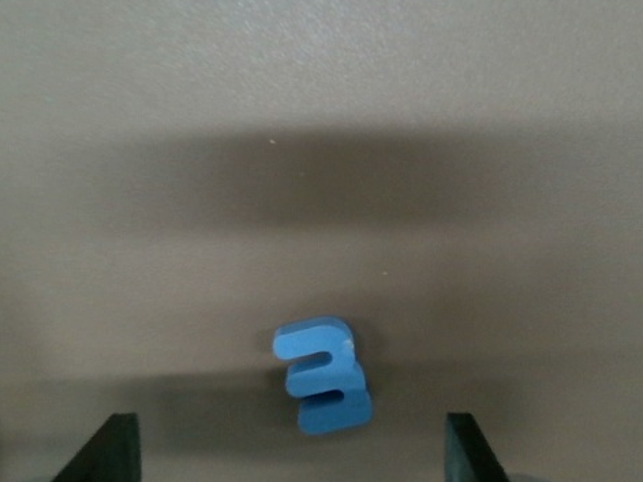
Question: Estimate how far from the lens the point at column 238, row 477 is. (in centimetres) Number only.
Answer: 18.4

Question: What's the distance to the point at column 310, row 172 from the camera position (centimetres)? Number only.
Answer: 15.6

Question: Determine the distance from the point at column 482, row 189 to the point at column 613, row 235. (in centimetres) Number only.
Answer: 4.3

